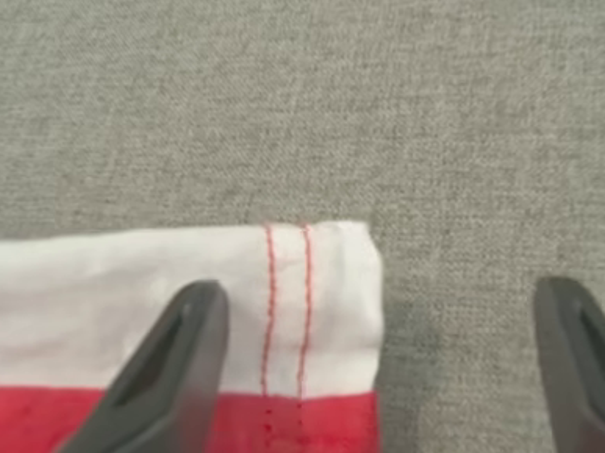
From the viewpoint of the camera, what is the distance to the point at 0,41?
210mm

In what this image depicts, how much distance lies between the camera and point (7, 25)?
0.696 feet

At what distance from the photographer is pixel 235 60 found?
0.578ft

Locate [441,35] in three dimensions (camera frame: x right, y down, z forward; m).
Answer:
(0.029, -0.040, 0.160)

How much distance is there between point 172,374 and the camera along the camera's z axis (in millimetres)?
92

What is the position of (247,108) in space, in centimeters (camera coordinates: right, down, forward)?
(-1.2, -2.5, 16.8)

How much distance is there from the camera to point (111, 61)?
7.50 inches

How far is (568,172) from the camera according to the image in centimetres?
13.6

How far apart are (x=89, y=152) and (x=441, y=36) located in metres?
0.083

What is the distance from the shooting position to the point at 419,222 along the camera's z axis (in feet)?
0.463

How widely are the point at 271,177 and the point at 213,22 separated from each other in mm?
49

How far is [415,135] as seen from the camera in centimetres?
15.0

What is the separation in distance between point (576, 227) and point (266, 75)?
2.98 inches

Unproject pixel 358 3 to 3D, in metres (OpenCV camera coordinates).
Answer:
(0.013, -0.049, 0.171)

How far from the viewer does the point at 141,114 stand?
17.8cm
